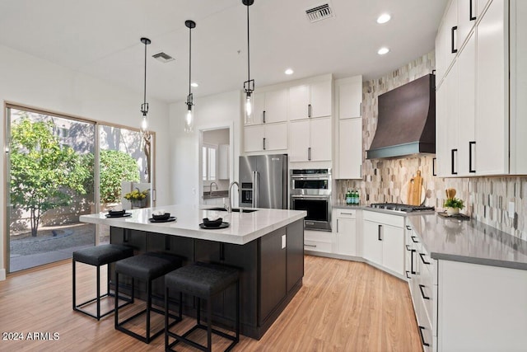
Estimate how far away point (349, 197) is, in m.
4.234
